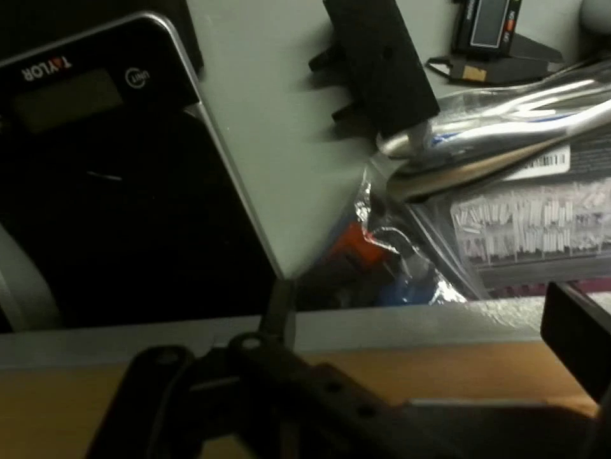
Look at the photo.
If I'm looking through this camera, how far away is the surface at (118, 106) (cm)? Number only.
Answer: 27.3
At what distance from the camera does the scale at (115, 192) appear (cm)? Number only. Not visible? Then just say "skip".
Answer: 29.0
